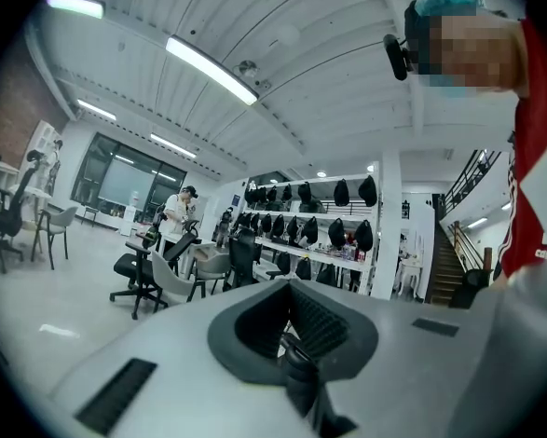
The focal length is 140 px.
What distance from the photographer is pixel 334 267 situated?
1.164 meters

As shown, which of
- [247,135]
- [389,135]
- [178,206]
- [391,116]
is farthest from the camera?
[247,135]

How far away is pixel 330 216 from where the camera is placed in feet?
4.348

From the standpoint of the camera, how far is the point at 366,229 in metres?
1.010

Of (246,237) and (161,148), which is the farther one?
(161,148)

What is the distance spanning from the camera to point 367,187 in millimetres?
1063

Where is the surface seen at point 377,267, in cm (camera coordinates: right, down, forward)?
(111.8, 54.9, 125.8)

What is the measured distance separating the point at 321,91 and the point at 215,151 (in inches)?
110.33

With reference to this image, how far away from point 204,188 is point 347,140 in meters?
4.376

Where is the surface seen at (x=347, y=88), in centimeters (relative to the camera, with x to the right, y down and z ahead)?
(84.1, -153.7, 114.1)

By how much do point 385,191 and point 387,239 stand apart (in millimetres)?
580

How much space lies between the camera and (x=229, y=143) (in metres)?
2.970

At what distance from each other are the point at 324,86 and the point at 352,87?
1.098 ft

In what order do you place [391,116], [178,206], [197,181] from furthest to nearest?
1. [197,181]
2. [178,206]
3. [391,116]

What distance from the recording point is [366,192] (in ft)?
3.496

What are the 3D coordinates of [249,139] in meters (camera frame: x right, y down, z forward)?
(-0.527, -1.653, 2.671)

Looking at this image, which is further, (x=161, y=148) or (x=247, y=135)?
(x=161, y=148)

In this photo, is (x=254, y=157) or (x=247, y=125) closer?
(x=247, y=125)

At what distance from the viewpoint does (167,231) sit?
78.99 inches

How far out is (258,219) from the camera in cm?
206.9

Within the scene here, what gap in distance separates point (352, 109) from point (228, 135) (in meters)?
2.389

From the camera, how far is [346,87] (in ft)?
3.688

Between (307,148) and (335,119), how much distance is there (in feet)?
2.869
